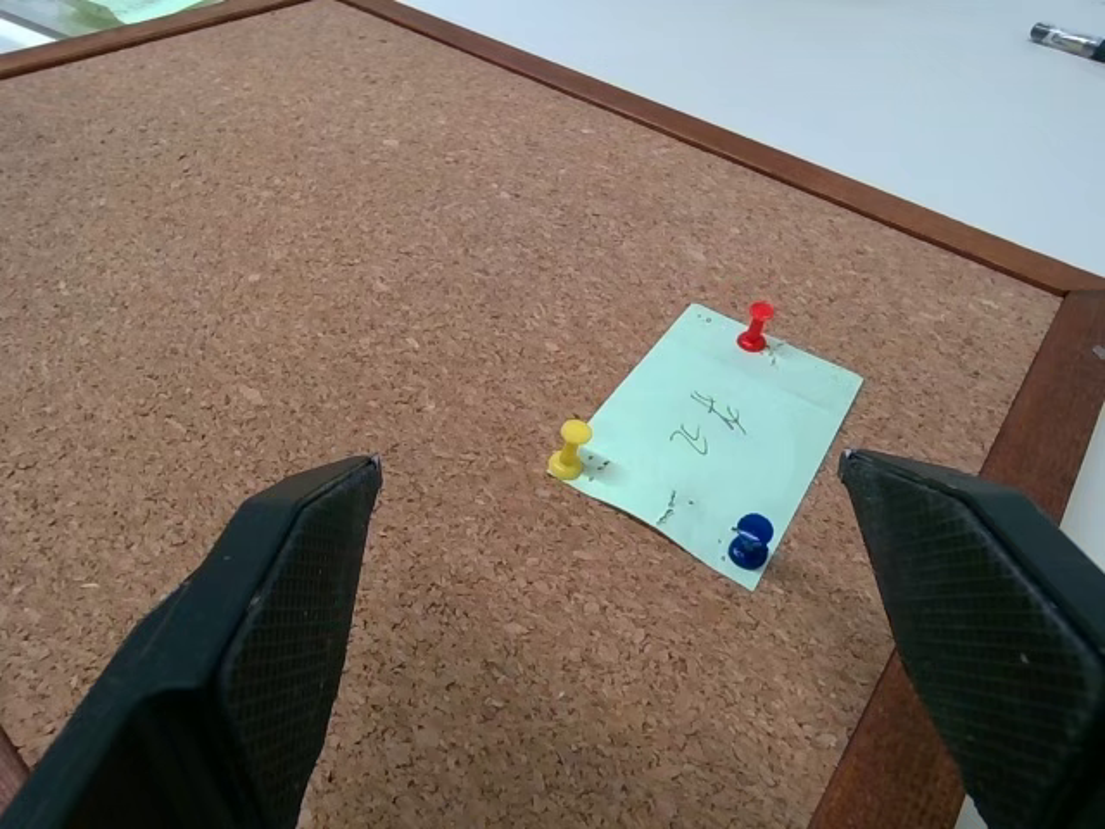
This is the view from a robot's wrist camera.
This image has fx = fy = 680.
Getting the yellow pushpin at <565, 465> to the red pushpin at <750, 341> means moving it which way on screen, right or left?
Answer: right
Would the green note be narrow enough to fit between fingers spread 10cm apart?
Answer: yes
